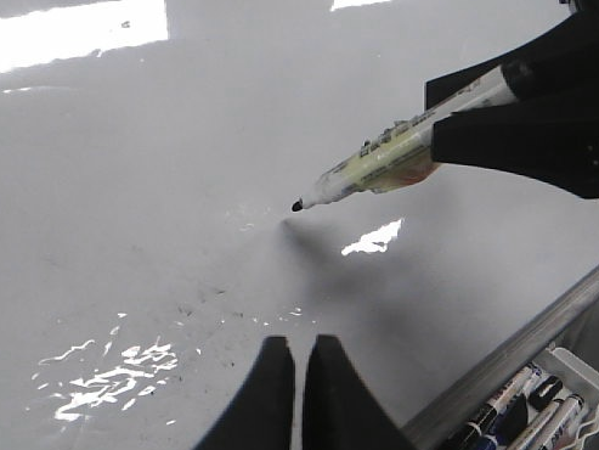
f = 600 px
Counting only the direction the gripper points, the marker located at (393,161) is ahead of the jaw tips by 5.9 in.
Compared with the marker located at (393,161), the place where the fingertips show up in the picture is lower.
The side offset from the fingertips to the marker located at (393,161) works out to 1.6 in right.
